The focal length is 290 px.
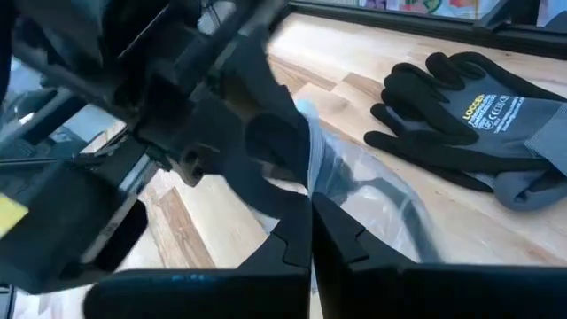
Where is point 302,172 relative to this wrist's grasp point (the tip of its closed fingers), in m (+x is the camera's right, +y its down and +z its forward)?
(-0.001, -0.013, 0.026)

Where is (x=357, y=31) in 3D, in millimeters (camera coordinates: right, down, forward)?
(126, -213, 476)

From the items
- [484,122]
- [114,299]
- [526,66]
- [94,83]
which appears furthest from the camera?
[526,66]

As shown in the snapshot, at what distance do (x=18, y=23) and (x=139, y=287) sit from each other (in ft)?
0.467

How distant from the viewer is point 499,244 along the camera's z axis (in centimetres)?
22.1

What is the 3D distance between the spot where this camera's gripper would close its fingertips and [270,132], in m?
0.044

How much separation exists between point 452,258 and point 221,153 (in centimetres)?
20.9

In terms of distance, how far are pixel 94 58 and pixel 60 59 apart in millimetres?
20

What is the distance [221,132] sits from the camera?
123 millimetres

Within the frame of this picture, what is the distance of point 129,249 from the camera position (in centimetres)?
14.5

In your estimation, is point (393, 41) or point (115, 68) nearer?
point (115, 68)

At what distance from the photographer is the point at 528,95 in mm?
262

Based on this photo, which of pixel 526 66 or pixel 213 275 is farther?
pixel 526 66

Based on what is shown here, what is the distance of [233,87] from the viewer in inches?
5.16

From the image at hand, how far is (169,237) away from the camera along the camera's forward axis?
0.390 m

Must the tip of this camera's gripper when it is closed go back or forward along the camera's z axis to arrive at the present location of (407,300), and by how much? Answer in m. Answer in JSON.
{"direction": "back", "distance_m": 0.071}

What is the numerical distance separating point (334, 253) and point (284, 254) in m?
0.014

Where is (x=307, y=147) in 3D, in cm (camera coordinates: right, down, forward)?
(1.3, -0.6, 13.8)

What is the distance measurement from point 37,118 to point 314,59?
0.779 m

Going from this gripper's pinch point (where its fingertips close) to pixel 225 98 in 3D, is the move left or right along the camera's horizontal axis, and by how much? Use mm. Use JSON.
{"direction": "left", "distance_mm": 37}

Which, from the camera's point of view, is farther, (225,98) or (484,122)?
(484,122)

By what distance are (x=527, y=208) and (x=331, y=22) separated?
43.8 centimetres

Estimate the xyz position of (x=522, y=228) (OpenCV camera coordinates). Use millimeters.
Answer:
(186, 53, 220)

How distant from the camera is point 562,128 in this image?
0.748 ft

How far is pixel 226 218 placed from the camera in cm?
36.4

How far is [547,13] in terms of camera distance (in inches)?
13.19

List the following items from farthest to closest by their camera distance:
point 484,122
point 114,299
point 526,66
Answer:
point 526,66 → point 484,122 → point 114,299
